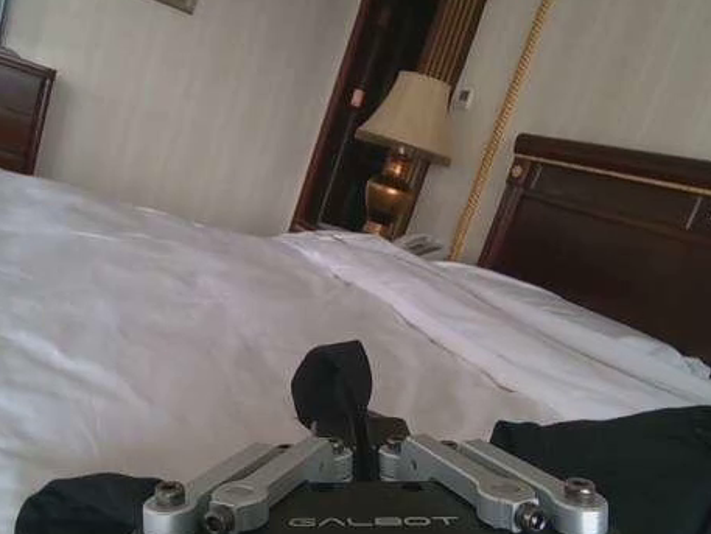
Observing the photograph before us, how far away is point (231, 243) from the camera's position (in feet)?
4.84

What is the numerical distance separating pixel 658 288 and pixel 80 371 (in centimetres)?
175.9

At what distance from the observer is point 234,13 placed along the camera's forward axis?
3431 millimetres

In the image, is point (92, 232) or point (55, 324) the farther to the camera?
point (92, 232)

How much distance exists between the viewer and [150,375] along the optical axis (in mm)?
572

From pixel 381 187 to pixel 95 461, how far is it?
232.4 centimetres

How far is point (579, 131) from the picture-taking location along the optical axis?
2.24 m

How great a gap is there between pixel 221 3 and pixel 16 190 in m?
2.59

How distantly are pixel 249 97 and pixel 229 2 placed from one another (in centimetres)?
51.8

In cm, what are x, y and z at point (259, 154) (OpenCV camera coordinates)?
(-59.0, -68.0, 373.7)

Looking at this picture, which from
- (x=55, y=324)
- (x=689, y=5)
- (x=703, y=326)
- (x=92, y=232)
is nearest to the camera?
(x=55, y=324)

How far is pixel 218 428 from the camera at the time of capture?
1.764 ft

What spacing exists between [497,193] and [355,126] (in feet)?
4.98

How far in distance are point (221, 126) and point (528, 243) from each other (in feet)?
6.72

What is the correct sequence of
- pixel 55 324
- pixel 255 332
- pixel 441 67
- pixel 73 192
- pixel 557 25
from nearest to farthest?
pixel 55 324 → pixel 255 332 → pixel 73 192 → pixel 557 25 → pixel 441 67

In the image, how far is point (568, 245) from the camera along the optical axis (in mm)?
2152

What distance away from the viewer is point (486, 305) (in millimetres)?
1285

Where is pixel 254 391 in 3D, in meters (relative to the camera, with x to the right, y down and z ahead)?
(-0.106, 0.130, 0.633)

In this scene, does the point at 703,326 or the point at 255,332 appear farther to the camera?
the point at 703,326

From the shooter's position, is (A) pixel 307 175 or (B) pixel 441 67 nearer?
(B) pixel 441 67

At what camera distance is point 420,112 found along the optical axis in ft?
8.39

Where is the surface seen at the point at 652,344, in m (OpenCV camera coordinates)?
(0.769, 0.203, 1.622)

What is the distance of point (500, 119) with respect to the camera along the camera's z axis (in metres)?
2.57
